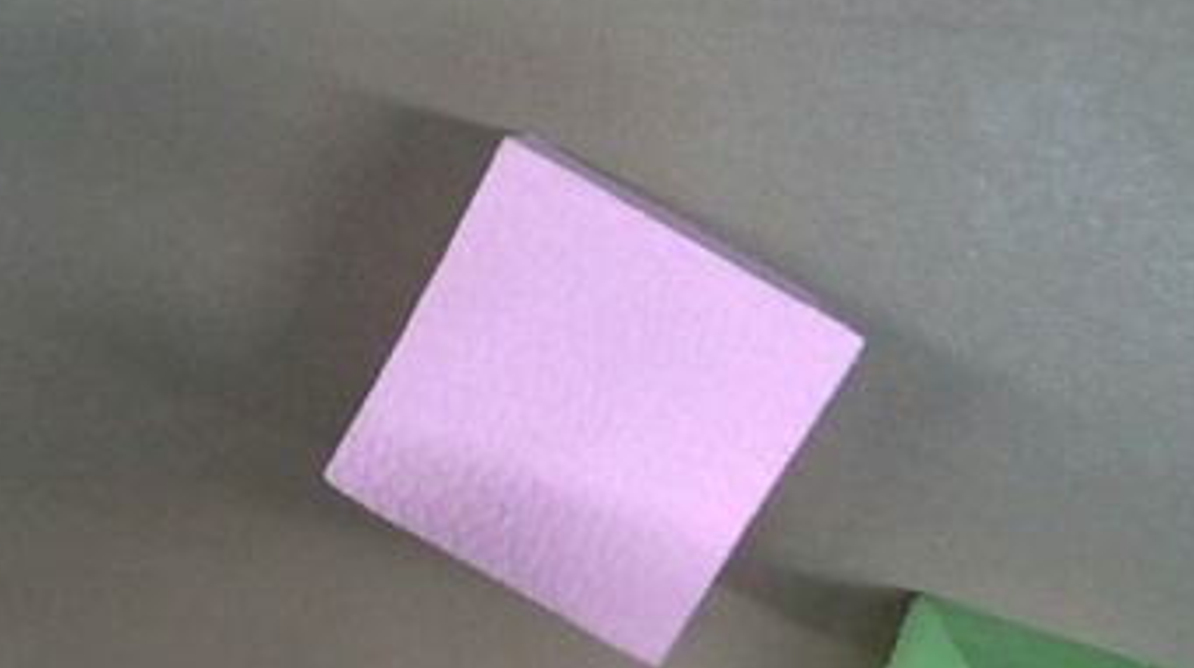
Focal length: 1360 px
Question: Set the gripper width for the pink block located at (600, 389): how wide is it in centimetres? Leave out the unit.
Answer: 5.8

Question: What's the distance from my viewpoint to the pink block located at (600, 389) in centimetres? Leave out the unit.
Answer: 20.1

